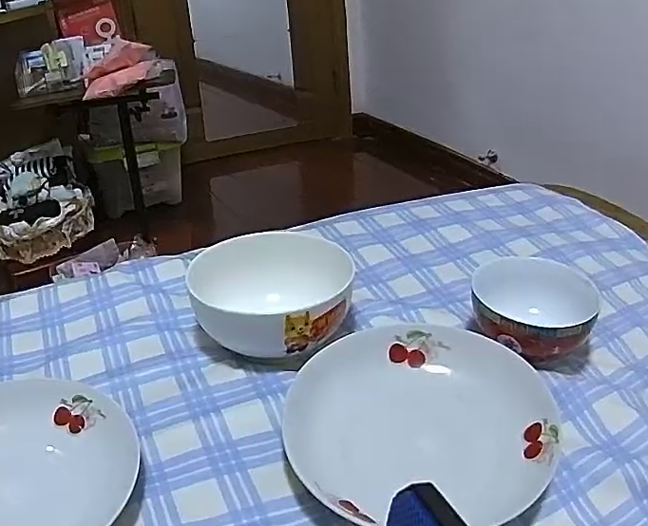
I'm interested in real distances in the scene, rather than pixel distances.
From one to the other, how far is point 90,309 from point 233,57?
183.7 cm

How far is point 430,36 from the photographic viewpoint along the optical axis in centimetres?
194.4

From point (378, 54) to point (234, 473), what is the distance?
213.7cm

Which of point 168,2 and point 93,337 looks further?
point 168,2

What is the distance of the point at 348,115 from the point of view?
95.17 inches

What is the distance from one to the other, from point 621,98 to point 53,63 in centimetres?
143.7

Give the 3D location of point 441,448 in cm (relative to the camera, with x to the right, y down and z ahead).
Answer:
(8.2, 11.7, 36.7)

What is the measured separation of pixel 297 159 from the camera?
2.231 meters

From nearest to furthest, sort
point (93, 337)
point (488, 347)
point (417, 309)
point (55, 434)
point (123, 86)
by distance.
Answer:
point (55, 434), point (488, 347), point (93, 337), point (417, 309), point (123, 86)

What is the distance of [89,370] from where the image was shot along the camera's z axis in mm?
433

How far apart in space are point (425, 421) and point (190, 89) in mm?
1881

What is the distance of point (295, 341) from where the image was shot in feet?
1.368

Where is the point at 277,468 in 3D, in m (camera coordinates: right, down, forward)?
(-0.025, 0.128, 0.352)

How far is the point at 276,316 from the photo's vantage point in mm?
399

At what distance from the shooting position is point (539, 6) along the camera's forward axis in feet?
4.906

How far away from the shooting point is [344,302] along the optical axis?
433 mm

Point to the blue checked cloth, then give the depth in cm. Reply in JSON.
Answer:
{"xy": [625, 518], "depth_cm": 31.7}

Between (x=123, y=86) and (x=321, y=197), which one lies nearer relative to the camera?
(x=123, y=86)

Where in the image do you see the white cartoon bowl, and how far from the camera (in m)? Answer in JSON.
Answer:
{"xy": [271, 292], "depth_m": 0.499}
